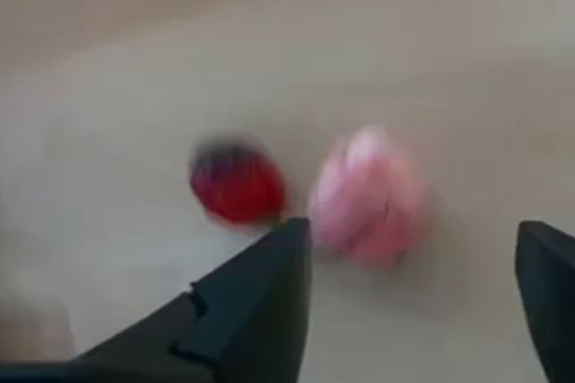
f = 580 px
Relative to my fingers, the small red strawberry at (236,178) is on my left.
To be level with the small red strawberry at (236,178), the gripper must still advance 36 millimetres.
